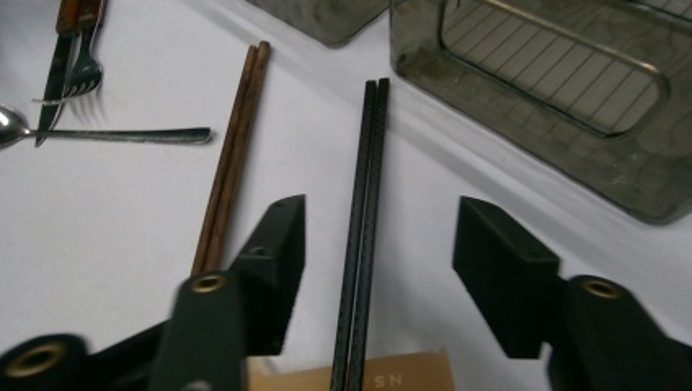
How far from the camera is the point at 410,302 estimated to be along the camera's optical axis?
14.1 cm

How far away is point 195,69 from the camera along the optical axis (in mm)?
232

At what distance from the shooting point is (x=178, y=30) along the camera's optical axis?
0.844 feet

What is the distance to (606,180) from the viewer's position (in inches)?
5.62

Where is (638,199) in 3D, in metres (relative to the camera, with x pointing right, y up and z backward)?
(0.115, -0.002, -0.138)

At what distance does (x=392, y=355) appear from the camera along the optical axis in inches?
5.23

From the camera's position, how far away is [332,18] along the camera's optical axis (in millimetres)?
204

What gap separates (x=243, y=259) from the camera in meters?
0.071

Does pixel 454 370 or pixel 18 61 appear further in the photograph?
pixel 18 61

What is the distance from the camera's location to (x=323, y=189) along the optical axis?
17.3cm

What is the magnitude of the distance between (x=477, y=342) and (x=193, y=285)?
0.108m

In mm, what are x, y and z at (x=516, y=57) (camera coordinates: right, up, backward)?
(94, 76, -194)

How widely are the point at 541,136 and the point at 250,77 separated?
159 millimetres

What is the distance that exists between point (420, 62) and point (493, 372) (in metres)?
0.140

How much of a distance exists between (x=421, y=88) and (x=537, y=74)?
61 mm

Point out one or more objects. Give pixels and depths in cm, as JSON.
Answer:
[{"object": "bench", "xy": [123, 214], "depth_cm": 18.4}, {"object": "black chopsticks", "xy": [364, 220], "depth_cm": 15.9}]

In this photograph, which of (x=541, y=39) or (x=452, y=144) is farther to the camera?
(x=541, y=39)

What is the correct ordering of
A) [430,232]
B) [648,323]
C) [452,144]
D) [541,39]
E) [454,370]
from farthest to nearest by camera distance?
[541,39] → [452,144] → [430,232] → [454,370] → [648,323]
